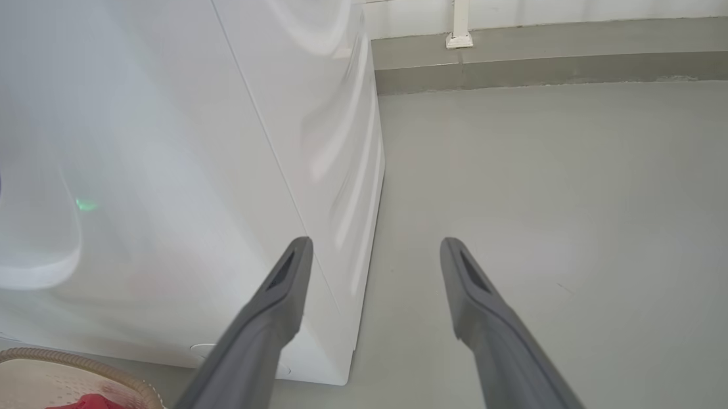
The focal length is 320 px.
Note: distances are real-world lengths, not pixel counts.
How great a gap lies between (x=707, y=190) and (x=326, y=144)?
2.284ft

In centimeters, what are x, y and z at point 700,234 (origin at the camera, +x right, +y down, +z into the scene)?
(53.6, 4.6, 48.8)

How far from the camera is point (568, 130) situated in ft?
2.385

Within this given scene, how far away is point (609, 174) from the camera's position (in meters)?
0.612

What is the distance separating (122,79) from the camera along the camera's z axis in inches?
4.65

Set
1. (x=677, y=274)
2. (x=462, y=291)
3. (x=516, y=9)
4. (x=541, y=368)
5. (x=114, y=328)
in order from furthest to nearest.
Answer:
(x=516, y=9), (x=677, y=274), (x=114, y=328), (x=462, y=291), (x=541, y=368)

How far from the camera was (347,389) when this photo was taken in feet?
1.311

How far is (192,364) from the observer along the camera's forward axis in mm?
396

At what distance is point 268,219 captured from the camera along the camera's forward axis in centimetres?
19.2

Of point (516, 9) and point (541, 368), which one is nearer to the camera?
point (541, 368)

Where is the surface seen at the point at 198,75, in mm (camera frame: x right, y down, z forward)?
(-68, -53, 133)

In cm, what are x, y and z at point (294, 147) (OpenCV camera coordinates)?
(-4.9, -3.9, 22.5)

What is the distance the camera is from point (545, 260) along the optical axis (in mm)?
497

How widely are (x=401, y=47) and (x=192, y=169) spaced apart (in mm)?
1000

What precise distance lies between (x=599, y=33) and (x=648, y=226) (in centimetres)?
68.4

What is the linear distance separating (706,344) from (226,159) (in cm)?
57.9

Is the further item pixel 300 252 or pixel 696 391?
pixel 696 391

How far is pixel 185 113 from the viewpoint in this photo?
0.424 feet

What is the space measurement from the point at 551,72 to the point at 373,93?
59.0 cm

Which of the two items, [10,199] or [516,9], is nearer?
[10,199]

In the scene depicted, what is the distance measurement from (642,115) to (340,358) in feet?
2.819

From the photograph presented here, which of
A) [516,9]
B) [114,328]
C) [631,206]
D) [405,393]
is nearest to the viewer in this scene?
[114,328]

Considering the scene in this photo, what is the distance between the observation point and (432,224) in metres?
0.583
